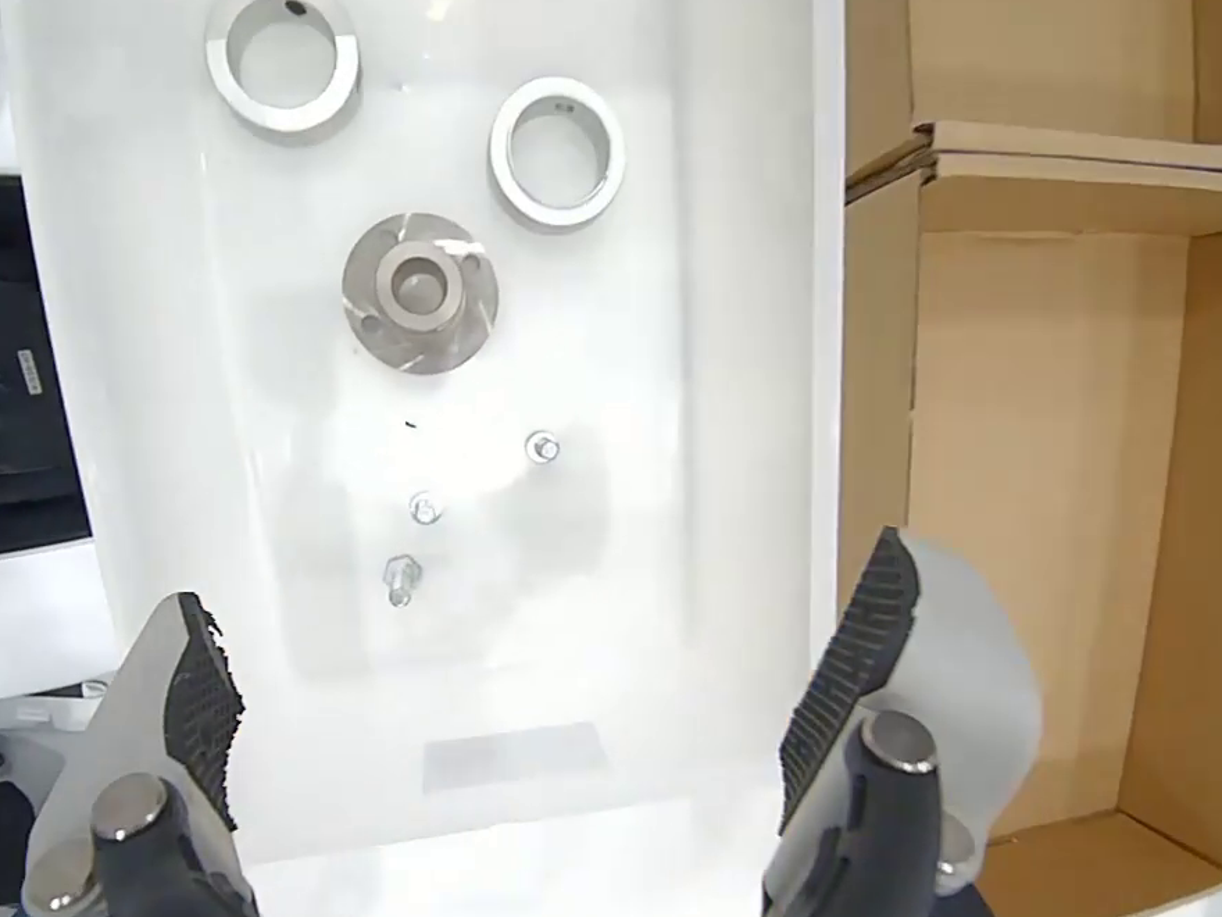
Verify: width of the round metal flange at (422, 288) > 10 centimeters? nope
